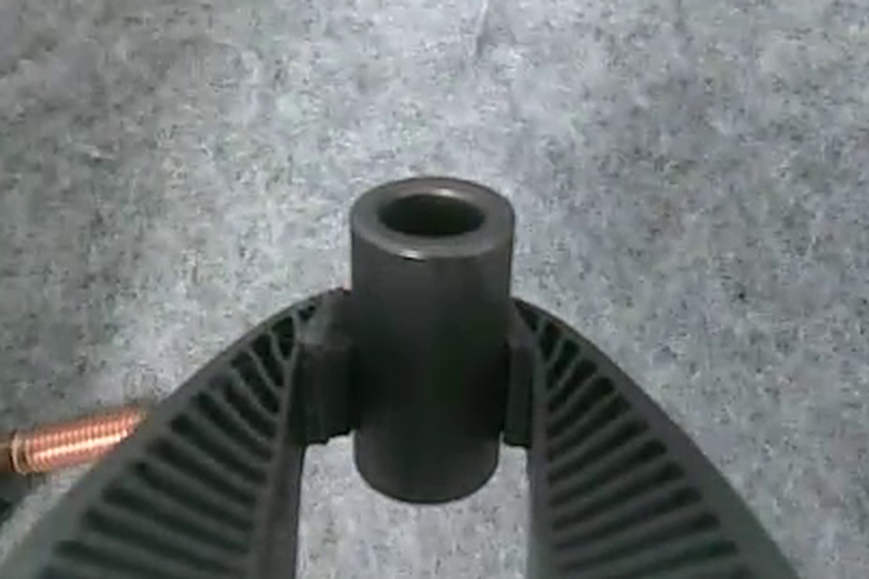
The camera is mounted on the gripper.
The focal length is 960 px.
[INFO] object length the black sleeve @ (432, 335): 4.2 centimeters
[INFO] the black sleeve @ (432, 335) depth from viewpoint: 11.3 centimeters
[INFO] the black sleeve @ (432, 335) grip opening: 1.9 centimeters
